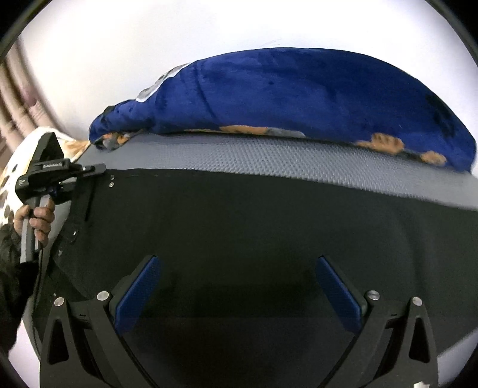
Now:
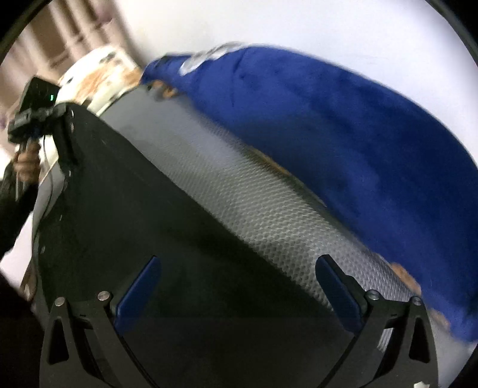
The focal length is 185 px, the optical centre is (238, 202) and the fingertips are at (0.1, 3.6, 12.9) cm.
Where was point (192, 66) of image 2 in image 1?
[151, 92]
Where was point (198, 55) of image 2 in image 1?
[148, 87]
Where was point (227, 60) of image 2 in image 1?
[185, 73]
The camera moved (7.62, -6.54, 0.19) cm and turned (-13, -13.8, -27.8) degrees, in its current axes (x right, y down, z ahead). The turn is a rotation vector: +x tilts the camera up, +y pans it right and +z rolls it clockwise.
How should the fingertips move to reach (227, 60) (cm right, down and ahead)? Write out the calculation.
Same point in image 1: (185, 73)
Lens distortion: too large to triangulate
Depth by eye ≈ 14.1 cm
Right of the camera ≈ -1.0 cm
Down from the camera ≈ -13.9 cm
From the fingertips = (right, down, depth) − fingertips = (-1.0, -13.9, 14.1) − (0.1, 3.6, 12.9) = (-1.1, -17.5, 1.2) cm
Would closing now pinch that exact spot? no
